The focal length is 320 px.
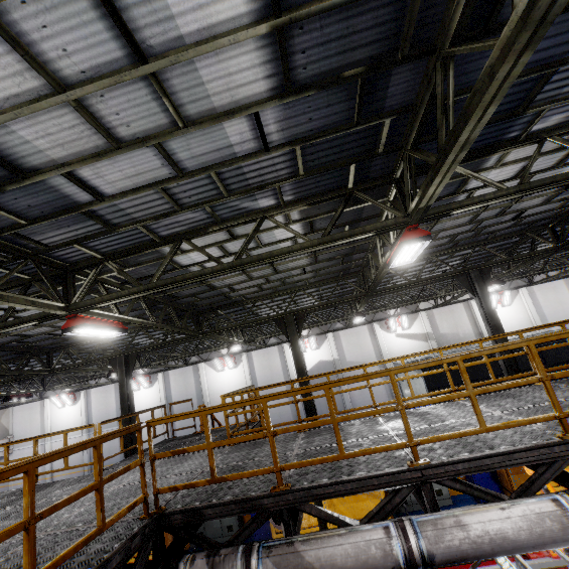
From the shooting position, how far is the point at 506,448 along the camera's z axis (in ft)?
14.9

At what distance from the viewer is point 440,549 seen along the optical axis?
12.7 ft

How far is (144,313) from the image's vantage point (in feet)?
42.2

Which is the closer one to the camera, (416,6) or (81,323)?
(416,6)

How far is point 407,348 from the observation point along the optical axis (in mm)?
27443

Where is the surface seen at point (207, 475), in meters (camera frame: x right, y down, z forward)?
(-1.52, 3.76, 6.32)

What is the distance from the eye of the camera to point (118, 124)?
12.9 ft

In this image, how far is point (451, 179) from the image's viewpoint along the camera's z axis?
7.49 metres

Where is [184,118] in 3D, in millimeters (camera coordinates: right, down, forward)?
(-1301, -2154, 4105)

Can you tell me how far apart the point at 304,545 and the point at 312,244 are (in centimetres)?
481

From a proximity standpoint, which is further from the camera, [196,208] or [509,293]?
[509,293]

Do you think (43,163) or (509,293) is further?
(509,293)

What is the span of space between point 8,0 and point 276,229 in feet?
19.0

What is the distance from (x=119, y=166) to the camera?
15.3 ft

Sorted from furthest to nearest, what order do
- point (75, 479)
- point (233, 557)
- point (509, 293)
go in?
1. point (509, 293)
2. point (75, 479)
3. point (233, 557)

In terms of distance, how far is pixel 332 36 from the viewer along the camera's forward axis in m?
3.54

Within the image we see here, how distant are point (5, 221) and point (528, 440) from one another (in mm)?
8728

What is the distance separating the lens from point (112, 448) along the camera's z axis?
94.4 feet

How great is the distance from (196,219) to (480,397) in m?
7.91

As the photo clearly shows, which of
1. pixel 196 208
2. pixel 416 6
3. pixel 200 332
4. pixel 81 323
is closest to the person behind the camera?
pixel 416 6

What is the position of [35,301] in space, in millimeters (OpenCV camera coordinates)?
(-4926, 337, 6187)

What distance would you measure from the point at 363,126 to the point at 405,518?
5517 mm

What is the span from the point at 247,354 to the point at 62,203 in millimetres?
25121
